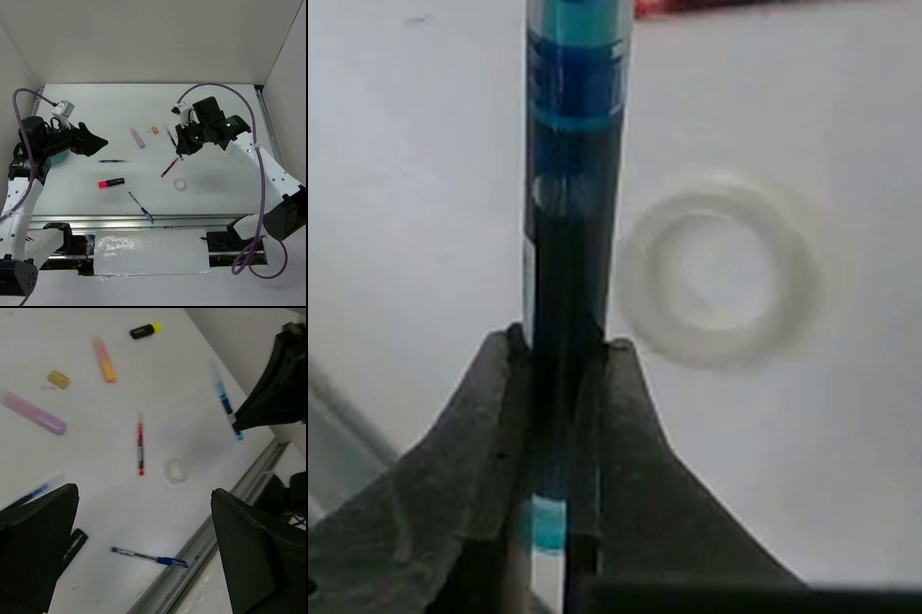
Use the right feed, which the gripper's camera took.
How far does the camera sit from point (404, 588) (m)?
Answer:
about 0.075 m
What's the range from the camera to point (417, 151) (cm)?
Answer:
about 36.7 cm
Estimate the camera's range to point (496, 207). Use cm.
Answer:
about 36.6 cm
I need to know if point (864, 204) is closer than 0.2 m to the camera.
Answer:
no
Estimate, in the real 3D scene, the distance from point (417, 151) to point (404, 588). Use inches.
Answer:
about 11.9 in
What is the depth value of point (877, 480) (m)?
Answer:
about 0.360 m
